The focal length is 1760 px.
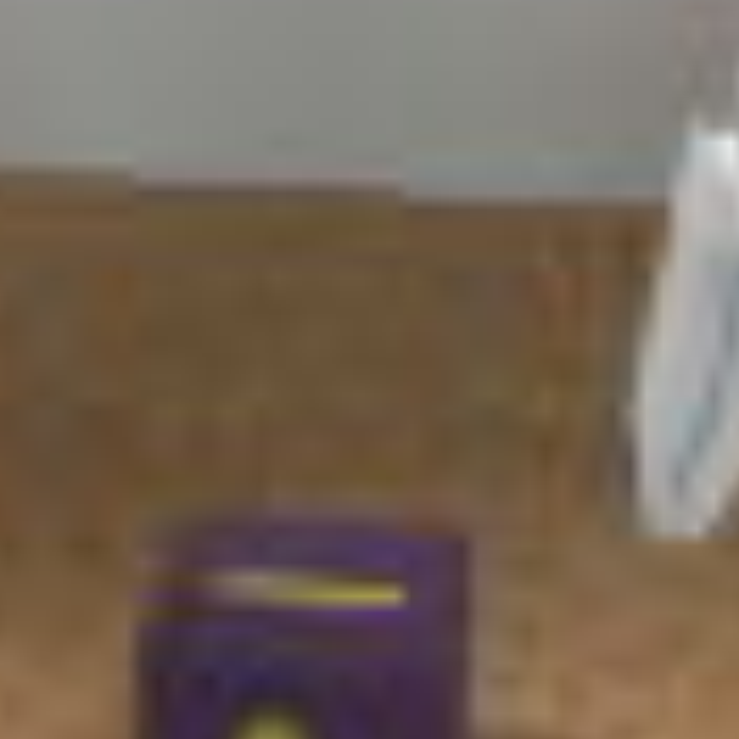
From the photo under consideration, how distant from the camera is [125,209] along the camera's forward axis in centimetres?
42.1

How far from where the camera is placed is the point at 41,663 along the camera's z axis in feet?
0.78

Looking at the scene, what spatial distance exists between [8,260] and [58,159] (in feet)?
0.25

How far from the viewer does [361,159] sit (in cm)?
45.5

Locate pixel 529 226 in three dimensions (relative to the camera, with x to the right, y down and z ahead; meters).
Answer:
(0.038, -0.034, 0.429)

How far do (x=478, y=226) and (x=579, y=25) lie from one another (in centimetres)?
6.2

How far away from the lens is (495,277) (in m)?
0.39

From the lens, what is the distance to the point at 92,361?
0.33m

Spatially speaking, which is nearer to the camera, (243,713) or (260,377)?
(243,713)

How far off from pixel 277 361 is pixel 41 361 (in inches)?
1.76

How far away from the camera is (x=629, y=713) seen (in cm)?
23.5

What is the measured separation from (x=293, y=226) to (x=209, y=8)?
0.216 ft

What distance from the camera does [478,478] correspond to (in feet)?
0.98

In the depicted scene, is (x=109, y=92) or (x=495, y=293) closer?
(x=495, y=293)

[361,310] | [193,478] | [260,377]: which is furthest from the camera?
[361,310]

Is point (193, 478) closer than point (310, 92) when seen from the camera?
Yes

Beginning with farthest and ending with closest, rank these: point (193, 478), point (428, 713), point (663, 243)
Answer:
point (663, 243) → point (193, 478) → point (428, 713)

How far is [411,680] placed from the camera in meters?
0.17

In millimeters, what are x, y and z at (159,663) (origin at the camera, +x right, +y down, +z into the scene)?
(-21, 29, 173)

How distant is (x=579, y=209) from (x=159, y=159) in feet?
0.35

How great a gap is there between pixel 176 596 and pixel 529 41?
0.957 ft

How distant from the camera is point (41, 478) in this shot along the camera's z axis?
0.29 meters

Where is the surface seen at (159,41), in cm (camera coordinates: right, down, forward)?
(-5.3, -8.2, 44.5)
